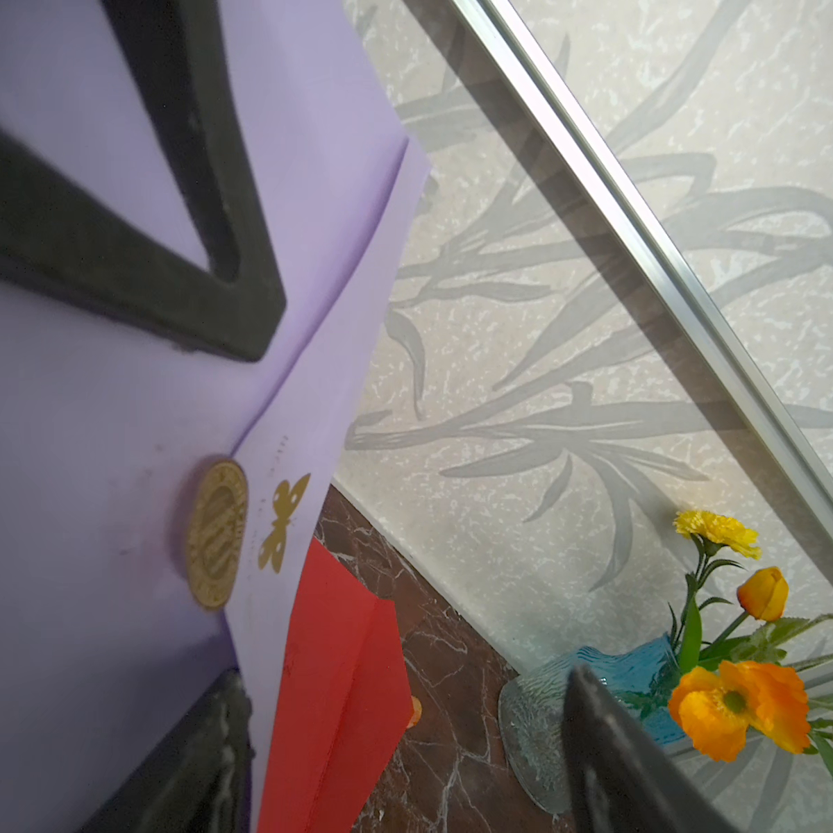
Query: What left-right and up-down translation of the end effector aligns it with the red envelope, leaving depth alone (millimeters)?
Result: Needs 51mm left and 280mm down to point at the red envelope.
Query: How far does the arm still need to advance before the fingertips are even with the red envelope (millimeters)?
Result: About 175mm along the axis.
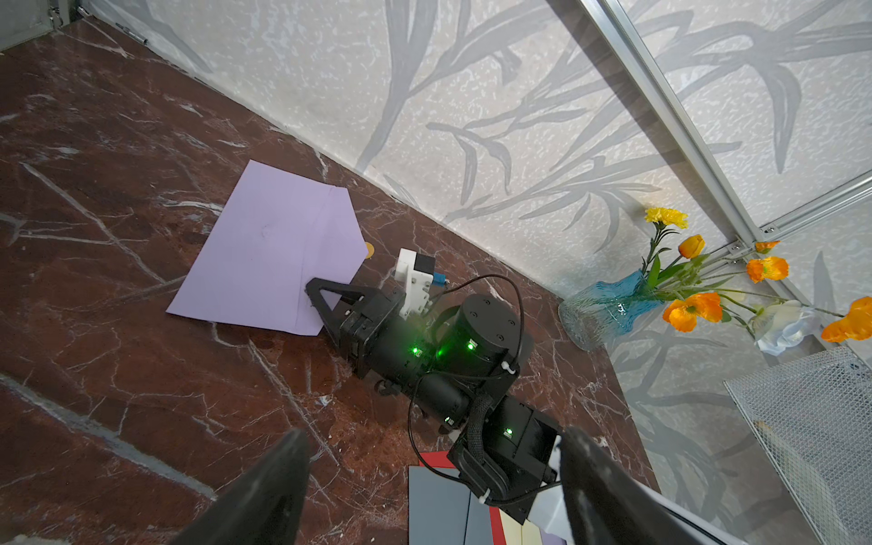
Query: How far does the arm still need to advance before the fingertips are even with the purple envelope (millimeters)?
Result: About 295mm along the axis.
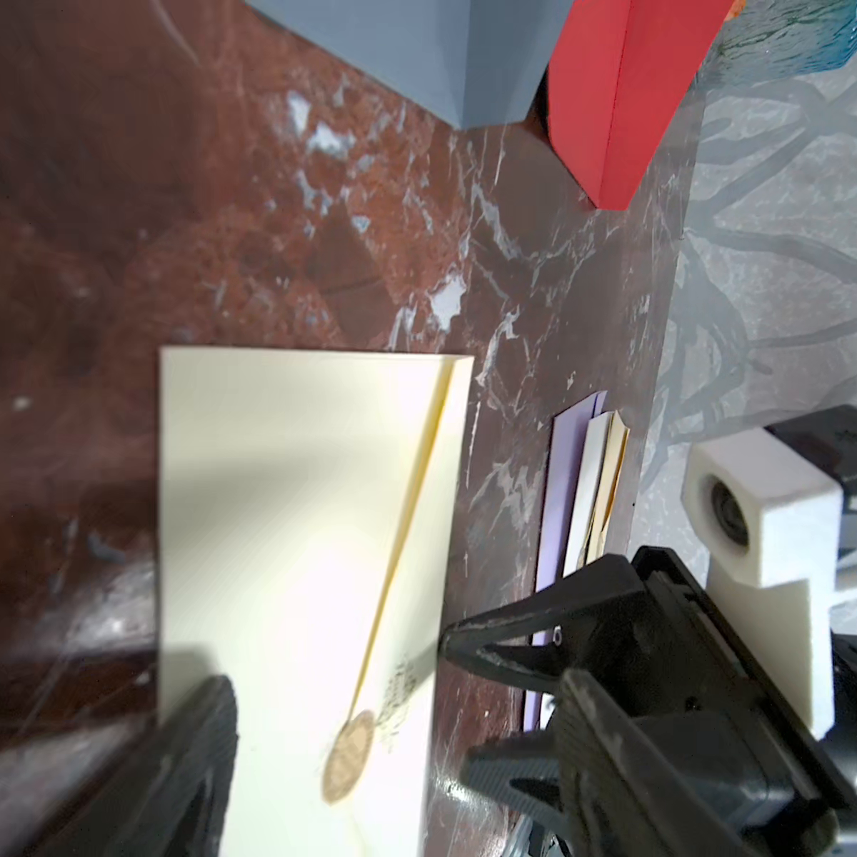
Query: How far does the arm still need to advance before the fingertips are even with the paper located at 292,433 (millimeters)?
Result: About 31mm along the axis.
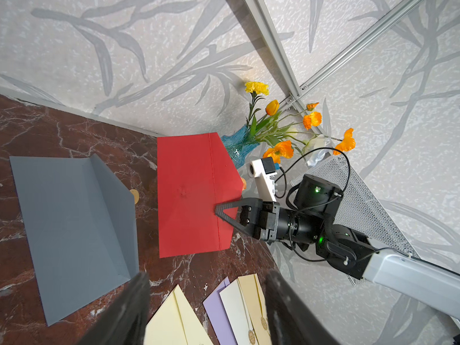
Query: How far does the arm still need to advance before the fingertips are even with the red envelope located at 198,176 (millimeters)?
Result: About 251mm along the axis.
